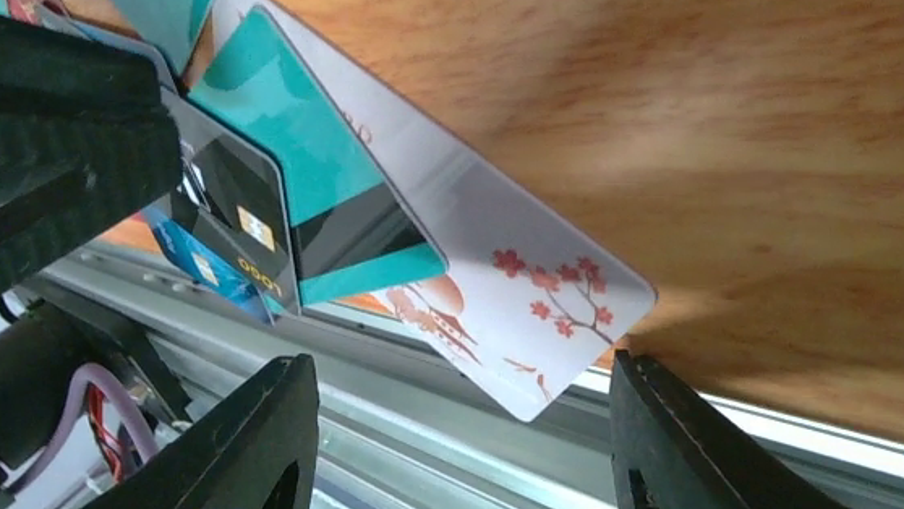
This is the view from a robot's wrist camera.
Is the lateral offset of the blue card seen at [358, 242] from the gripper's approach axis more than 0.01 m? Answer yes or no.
yes
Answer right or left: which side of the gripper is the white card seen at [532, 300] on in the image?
right
